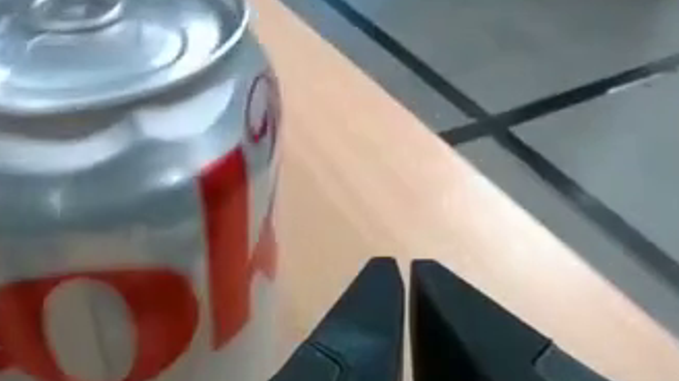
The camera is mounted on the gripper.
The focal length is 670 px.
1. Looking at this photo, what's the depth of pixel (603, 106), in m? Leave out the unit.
2.147
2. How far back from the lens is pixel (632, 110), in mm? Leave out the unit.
2136
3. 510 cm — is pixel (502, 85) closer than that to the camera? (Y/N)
Y
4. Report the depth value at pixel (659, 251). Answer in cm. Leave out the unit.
165.8
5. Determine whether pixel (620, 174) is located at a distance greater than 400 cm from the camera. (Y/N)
N
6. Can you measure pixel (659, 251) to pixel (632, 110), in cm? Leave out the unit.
64.5
